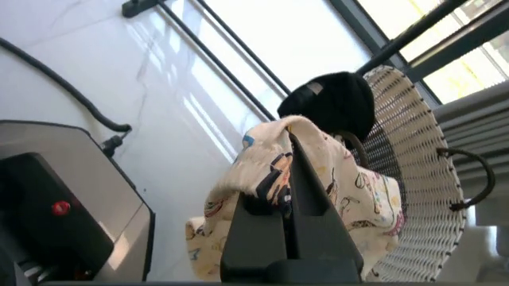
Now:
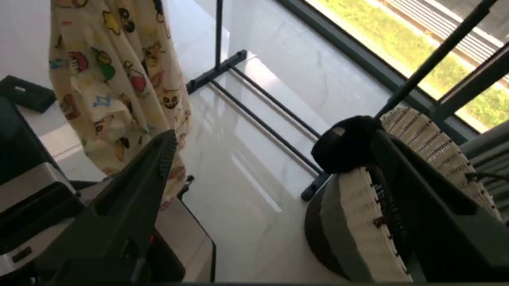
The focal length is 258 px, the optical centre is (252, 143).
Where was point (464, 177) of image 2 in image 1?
[435, 151]
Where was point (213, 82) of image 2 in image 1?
[163, 6]
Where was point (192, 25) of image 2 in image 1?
out of view
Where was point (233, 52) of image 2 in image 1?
out of view
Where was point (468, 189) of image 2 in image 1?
[435, 164]
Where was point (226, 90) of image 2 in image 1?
[180, 19]
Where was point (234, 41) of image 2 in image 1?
out of view
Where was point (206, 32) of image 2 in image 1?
out of view
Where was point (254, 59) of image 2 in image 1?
out of view
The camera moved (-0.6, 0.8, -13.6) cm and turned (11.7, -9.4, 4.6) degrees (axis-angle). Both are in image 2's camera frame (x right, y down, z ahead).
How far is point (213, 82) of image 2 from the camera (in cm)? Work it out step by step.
In image 1: (163, 6)
Lens distortion: small
With the camera's turn undone = (163, 6) rotated by (-11.7, 9.4, -4.6) degrees = (206, 77)
Parallax in x = 206 - 213 = -7 px, too small to triangulate
Depth ≈ 111.3 cm
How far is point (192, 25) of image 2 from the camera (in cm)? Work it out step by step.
In image 1: out of view, so can't triangulate
Depth ≈ 127.5 cm
